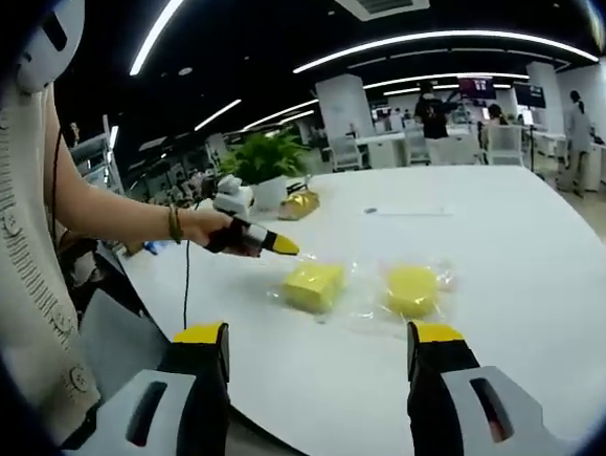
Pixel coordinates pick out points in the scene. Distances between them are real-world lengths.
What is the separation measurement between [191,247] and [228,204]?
523 mm

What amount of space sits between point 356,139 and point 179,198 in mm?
4398

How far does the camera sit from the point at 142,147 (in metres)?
4.29

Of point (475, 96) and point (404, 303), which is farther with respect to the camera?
point (475, 96)

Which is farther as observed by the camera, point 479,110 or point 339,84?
point 339,84

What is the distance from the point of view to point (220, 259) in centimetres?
62.6

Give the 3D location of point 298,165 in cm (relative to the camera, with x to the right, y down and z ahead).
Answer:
(-2.0, -26.5, 91.0)

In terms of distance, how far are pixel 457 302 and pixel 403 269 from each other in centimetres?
10.2

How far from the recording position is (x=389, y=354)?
22.7cm

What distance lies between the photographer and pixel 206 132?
16.165ft

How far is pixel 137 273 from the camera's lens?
722mm

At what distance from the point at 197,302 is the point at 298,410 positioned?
35.2 centimetres

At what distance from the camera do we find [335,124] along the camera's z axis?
4.90 meters

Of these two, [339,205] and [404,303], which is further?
[339,205]

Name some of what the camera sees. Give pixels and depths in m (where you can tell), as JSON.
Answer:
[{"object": "gold foil packet", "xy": [298, 202], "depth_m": 0.745}, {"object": "white table", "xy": [525, 284]}, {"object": "potted plant", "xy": [264, 158], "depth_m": 0.826}, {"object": "rounder block", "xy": [411, 289], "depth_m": 0.267}, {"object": "squarish block", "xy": [314, 284], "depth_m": 0.343}]

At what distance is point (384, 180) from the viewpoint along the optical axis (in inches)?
36.23

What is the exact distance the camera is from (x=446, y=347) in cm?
6.7

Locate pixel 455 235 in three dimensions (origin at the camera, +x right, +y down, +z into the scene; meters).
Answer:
(0.332, 0.016, 0.400)
